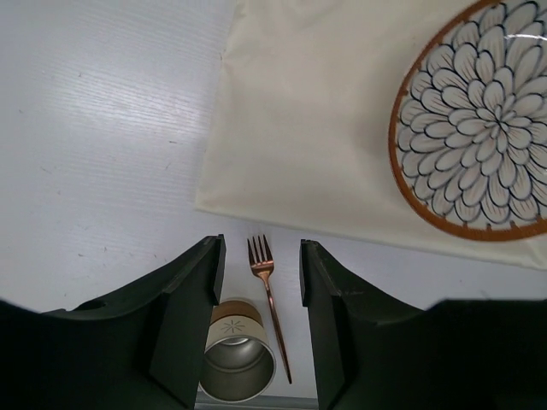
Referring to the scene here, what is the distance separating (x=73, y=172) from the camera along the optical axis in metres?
0.330

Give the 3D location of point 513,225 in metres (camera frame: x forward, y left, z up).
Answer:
(0.299, -0.216, -0.015)

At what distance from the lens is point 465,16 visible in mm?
248

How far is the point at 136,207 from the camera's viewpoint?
0.348m

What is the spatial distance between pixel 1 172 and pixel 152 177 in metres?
0.141

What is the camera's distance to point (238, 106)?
13.28 inches

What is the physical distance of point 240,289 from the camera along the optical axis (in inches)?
15.33

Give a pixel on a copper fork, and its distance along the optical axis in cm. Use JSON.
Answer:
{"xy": [269, 291], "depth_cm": 39.2}

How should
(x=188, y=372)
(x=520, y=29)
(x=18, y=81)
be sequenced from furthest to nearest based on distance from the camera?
(x=18, y=81), (x=520, y=29), (x=188, y=372)

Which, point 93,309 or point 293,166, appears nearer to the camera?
point 93,309

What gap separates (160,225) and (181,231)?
2.3 cm

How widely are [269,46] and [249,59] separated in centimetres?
2.4

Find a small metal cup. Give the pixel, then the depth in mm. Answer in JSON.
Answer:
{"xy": [238, 355], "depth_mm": 380}

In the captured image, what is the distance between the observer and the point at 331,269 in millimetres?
104

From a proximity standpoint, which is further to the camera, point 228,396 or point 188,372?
point 228,396

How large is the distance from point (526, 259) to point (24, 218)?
0.602m

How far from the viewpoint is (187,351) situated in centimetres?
10.1

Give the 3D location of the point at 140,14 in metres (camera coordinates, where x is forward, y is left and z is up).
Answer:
(0.306, 0.122, 0.178)

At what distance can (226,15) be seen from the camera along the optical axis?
316 mm
